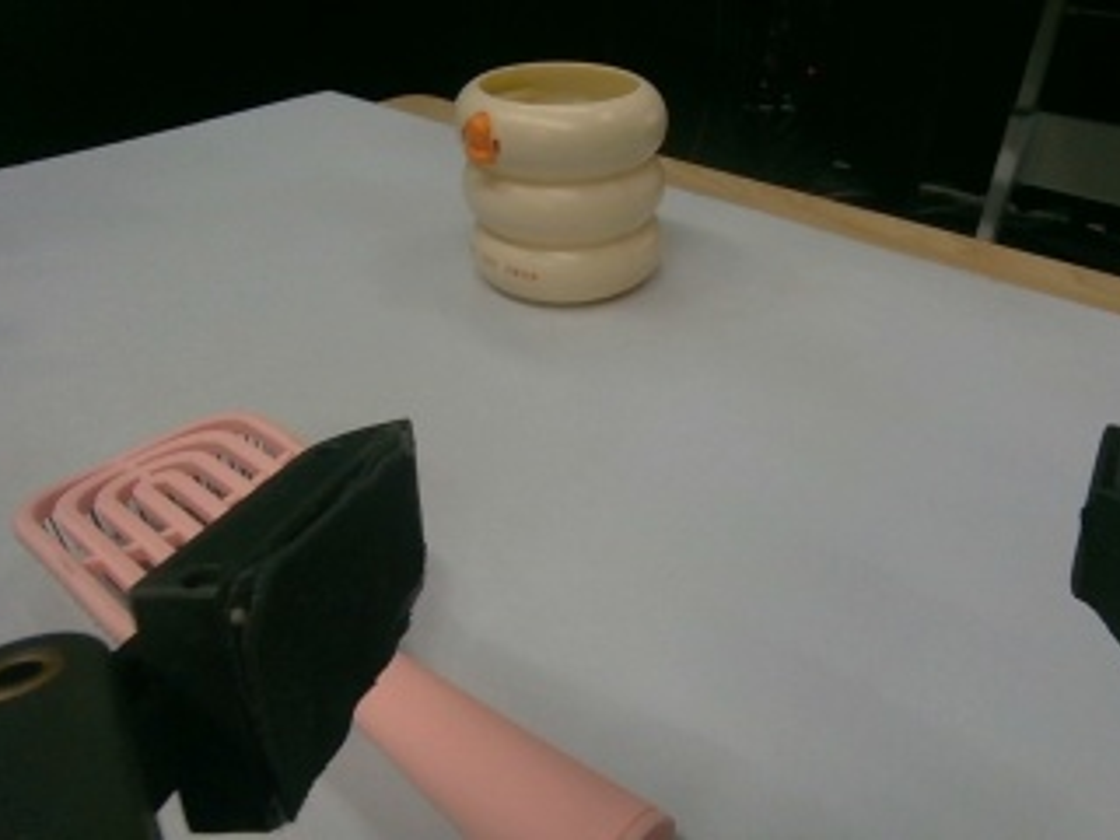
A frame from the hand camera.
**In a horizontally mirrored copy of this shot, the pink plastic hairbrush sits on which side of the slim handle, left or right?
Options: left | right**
right

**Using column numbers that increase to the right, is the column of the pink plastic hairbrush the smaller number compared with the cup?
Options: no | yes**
yes

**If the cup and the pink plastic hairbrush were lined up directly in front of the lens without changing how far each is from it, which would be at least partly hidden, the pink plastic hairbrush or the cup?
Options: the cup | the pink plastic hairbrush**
the cup

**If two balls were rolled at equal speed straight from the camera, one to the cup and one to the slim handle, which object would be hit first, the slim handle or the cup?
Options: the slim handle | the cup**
the slim handle

